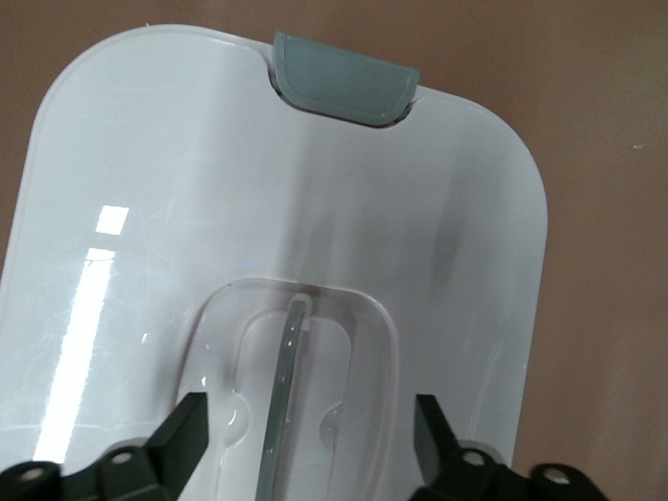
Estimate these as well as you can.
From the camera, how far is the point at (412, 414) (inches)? Roughly 7.6 in
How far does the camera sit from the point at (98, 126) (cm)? Roughly 16.1 cm
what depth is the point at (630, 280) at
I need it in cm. Roughly 40.3 cm
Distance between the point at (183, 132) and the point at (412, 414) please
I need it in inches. Roughly 6.5 in
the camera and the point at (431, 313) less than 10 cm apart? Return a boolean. False
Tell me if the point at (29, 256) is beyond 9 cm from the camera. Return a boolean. True
